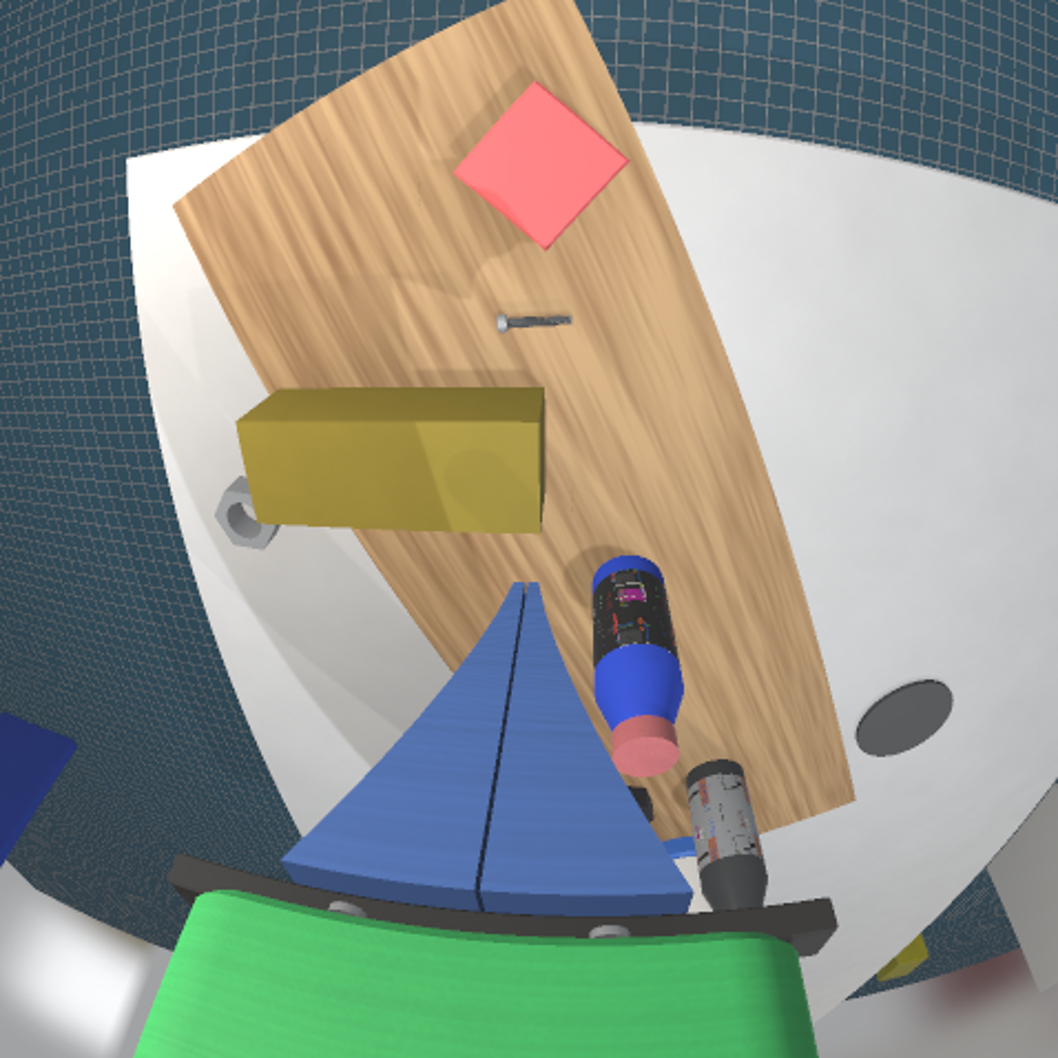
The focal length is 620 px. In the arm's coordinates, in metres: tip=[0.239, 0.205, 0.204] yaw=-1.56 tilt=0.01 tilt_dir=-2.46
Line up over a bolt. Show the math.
Bolt: at (530, 322)
Going straight down, the gripper lands at: (557, 370)
Gap right in the picture: about -0.013 m
Gap up in the picture: about 0.027 m
Picture right, in the arm's axes = (cos(yaw), sin(yaw)) = (cos(-1.56), sin(-1.56)) = (0.011, -1.000)
Picture up, in the arm's axes = (-sin(yaw), cos(yaw)) = (1.000, 0.011)
Move = gap right * picture right + gap up * picture up = -0.013 * (0.011, -1.000) + 0.027 * (1.000, 0.011) = (0.027, 0.013) m
Goal = tip + move = (0.239, 0.205) + (0.027, 0.013) = (0.266, 0.218) m
Distance to move = sqrt(0.027^2 + 0.013^2) = 0.030 m
Lined up to begin with (within 0.02 m)? 0.030 >= 0.02, so no
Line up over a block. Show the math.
Block: at (399, 459)
Going straight down, the gripper lands at: (557, 370)
Gap right in the picture: about -0.073 m
Gap up in the picture: about -0.027 m
Picture right, in the arm's axes = (cos(yaw), sin(yaw)) = (cos(-1.56), sin(-1.56)) = (0.011, -1.000)
Picture up, in the arm's axes = (-sin(yaw), cos(yaw)) = (1.000, 0.011)
Move = gap right * picture right + gap up * picture up = -0.073 * (0.011, -1.000) + (-0.027) * (1.000, 0.011) = (-0.028, 0.073) m
Goal = tip + move = (0.239, 0.205) + (-0.028, 0.073) = (0.211, 0.278) m
Distance to move = sqrt((-0.028)^2 + 0.073^2) = 0.078 m
Lined up to begin with (within 0.02 m)? 0.078 >= 0.02, so no
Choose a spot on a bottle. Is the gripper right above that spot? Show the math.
Bottle: at (636, 665)
Going straight down, the gripper lands at: (557, 370)
Gap right in the picture: about 0.039 m
Gap up in the picture: about -0.113 m
Picture right, in the arm's axes = (cos(yaw), sin(yaw)) = (cos(-1.56), sin(-1.56)) = (0.011, -1.000)
Picture up, in the arm's axes = (-sin(yaw), cos(yaw)) = (1.000, 0.011)
Move = gap right * picture right + gap up * picture up = 0.039 * (0.011, -1.000) + (-0.113) * (1.000, 0.011) = (-0.113, -0.040) m
Goal = tip + move = (0.239, 0.205) + (-0.113, -0.040) = (0.126, 0.165) m
Distance to move = sqrt((-0.113)^2 + (-0.040)^2) = 0.120 m
Lined up (within 0.02 m)? 0.120 >= 0.02, so no
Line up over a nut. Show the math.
Nut: at (240, 519)
Going straight down, the gripper lands at: (557, 370)
Gap right in the picture: about -0.201 m
Gap up in the picture: about -0.089 m
Picture right, in the arm's axes = (cos(yaw), sin(yaw)) = (cos(-1.56), sin(-1.56)) = (0.011, -1.000)
Picture up, in the arm's axes = (-sin(yaw), cos(yaw)) = (1.000, 0.011)
Move = gap right * picture right + gap up * picture up = -0.201 * (0.011, -1.000) + (-0.089) * (1.000, 0.011) = (-0.091, 0.200) m
Goal = tip + move = (0.239, 0.205) + (-0.091, 0.200) = (0.148, 0.405) m
Distance to move = sqrt((-0.091)^2 + 0.200^2) = 0.220 m
Lined up to begin with (within 0.02 m)? 0.220 >= 0.02, so no
